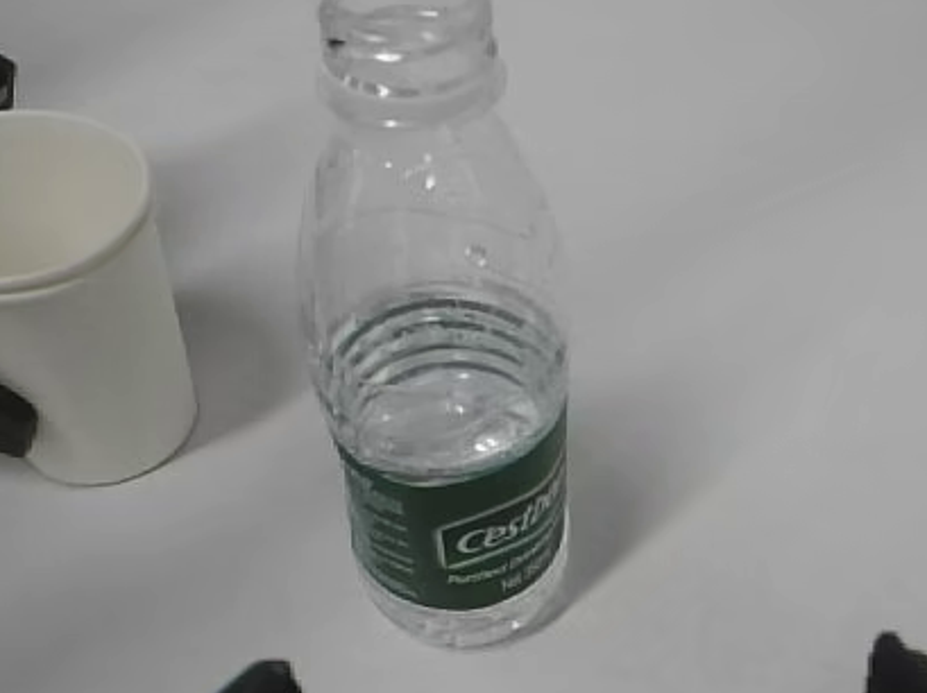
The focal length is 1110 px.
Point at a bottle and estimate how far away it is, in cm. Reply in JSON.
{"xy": [427, 236], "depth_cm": 21.4}
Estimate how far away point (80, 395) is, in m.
0.305
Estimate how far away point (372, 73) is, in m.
0.189
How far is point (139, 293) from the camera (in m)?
0.294
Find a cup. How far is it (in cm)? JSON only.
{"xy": [10, 223], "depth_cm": 30.9}
